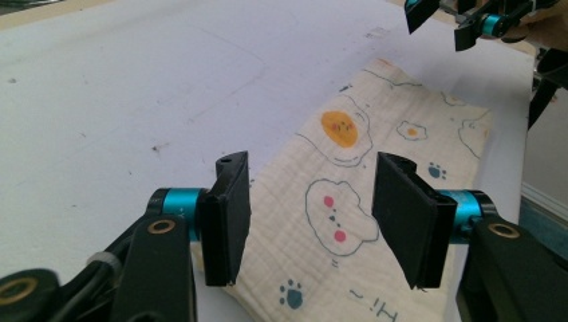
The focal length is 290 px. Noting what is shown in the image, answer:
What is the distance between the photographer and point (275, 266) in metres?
0.172

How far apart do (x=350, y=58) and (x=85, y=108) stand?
0.291m

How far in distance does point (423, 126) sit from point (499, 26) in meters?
0.098

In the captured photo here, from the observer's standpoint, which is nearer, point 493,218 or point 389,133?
point 493,218

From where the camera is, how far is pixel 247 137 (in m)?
0.249

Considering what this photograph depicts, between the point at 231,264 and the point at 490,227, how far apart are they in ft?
0.210

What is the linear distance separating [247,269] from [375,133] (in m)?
0.167

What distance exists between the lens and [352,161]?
23.5 cm

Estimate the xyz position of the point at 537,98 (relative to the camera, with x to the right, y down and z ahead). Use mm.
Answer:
(315, -78, 358)

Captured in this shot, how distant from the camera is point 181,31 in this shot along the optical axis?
35.3 centimetres

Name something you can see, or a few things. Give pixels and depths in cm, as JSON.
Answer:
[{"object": "cloth", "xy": [348, 201], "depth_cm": 21.6}]

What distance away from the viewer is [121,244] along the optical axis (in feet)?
0.221

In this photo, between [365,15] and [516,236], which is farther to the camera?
[365,15]

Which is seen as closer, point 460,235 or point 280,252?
point 460,235

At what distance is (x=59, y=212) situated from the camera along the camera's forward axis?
18.3 cm

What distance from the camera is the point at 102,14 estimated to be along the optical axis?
35.6 centimetres

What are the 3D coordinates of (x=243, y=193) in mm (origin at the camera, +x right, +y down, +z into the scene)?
(-13, 10, 90)

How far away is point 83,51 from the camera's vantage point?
0.983 ft
